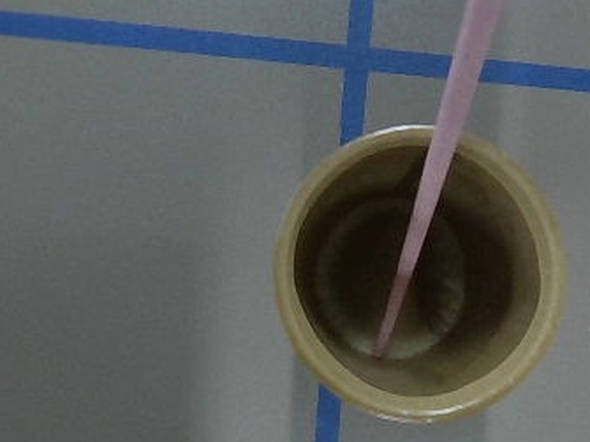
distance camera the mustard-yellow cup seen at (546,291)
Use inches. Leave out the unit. 9.1
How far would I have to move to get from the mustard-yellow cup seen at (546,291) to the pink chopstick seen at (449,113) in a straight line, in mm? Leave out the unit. 59
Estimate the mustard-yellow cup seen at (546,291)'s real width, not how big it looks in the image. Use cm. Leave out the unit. 8.0
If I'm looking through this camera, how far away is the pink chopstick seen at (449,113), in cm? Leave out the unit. 20.6
